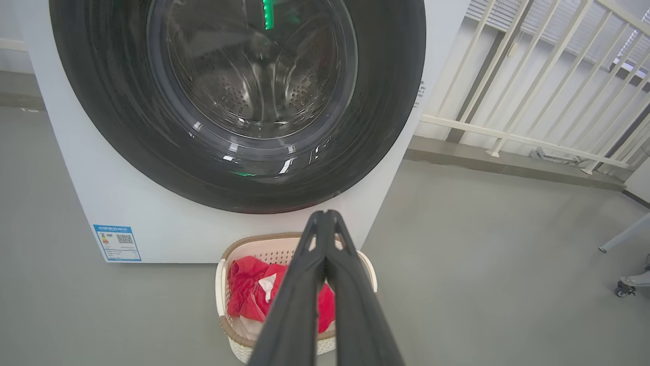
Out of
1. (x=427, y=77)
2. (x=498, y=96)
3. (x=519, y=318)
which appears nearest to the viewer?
(x=427, y=77)

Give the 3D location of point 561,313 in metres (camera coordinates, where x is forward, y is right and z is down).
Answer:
(0.676, 0.678, 0.388)

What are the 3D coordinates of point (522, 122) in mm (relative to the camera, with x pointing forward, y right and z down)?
(1536, 1246, -344)

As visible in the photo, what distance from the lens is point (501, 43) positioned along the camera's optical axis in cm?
124.7

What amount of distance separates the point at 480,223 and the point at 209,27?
1083mm

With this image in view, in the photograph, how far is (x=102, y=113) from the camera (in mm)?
308

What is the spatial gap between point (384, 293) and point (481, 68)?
4.409 ft

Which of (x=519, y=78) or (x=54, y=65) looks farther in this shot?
(x=519, y=78)

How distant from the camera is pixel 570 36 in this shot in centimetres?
123.7

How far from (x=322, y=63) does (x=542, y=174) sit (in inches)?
74.19

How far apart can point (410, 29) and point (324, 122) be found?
0.183 meters

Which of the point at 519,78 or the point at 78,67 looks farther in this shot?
the point at 519,78

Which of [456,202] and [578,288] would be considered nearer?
[578,288]

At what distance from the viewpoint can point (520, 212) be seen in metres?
1.140

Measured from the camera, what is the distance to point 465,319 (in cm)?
59.1

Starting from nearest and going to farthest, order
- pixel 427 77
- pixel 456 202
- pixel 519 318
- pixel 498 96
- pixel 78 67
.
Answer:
1. pixel 78 67
2. pixel 427 77
3. pixel 519 318
4. pixel 456 202
5. pixel 498 96

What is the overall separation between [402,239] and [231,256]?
537mm

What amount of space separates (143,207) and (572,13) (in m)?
1.986

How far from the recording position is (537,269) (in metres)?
0.818

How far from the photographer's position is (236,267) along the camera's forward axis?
453 mm

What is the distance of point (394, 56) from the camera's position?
0.338 metres

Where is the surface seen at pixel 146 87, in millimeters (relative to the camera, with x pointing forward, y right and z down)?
(324, -236, -119)

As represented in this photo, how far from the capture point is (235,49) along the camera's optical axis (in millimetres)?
348
